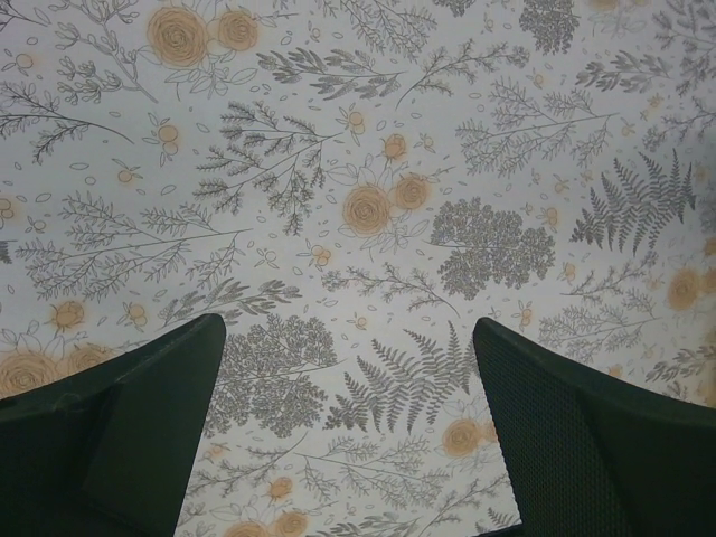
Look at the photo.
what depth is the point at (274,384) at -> Estimated at 14.2 in.
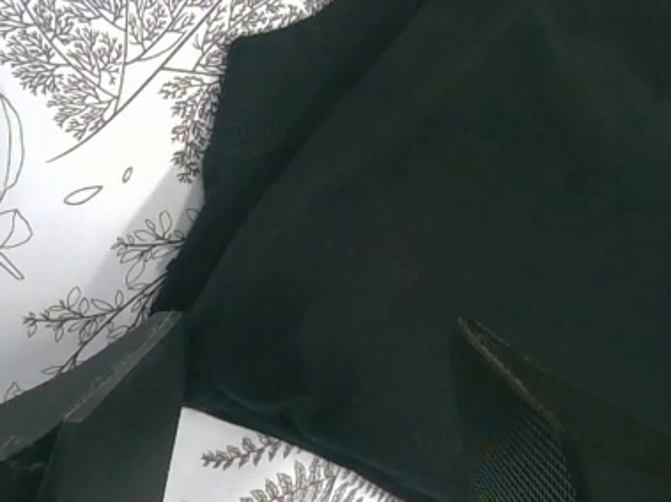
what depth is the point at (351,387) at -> Estimated at 8.0 in.
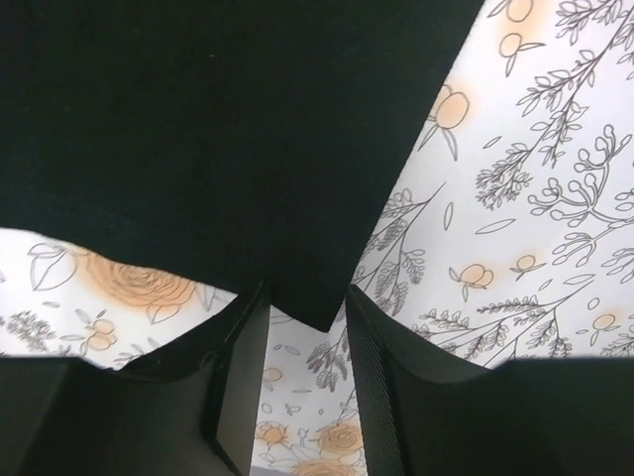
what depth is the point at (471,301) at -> Estimated at 6.3 in.
